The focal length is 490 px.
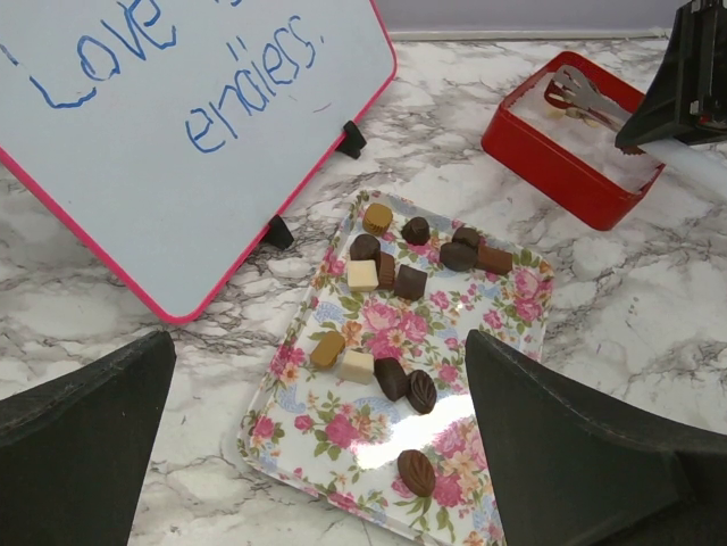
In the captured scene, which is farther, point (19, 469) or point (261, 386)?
point (261, 386)

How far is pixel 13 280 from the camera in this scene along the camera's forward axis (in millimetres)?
399

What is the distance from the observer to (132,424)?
0.12m

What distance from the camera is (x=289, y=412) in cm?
38.6

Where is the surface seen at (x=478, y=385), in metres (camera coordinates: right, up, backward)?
(0.032, -0.031, -0.137)

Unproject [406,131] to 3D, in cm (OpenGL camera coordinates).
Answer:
(5.0, 16.7, -58.8)

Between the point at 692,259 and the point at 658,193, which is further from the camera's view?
the point at 658,193

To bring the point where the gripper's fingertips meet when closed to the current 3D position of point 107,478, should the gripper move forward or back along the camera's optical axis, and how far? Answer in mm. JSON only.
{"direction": "back", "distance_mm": 46}

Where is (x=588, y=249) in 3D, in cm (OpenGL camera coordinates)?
(24.5, 2.5, -54.6)

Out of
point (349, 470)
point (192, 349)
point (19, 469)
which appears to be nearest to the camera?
point (19, 469)

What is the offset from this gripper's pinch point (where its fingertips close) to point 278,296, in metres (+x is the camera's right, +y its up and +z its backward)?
(-0.063, 0.000, -0.293)

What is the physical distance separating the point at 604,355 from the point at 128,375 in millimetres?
466

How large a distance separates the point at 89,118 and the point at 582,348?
458mm

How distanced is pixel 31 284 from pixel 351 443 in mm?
298

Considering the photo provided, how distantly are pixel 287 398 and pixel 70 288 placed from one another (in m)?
0.21

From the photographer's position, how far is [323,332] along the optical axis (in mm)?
428

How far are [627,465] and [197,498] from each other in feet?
1.13

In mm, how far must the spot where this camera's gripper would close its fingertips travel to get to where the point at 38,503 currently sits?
83

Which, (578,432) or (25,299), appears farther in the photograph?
(25,299)

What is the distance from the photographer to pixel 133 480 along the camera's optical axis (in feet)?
0.38

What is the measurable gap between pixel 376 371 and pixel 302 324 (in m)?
0.07

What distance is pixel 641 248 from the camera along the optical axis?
0.56m

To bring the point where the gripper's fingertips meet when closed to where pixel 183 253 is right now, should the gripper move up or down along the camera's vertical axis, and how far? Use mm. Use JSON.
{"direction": "up", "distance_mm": 36}

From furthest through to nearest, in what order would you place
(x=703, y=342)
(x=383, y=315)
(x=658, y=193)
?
1. (x=658, y=193)
2. (x=703, y=342)
3. (x=383, y=315)

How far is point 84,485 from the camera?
0.306ft

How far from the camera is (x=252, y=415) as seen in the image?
372mm

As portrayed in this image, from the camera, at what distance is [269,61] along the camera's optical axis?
0.44m
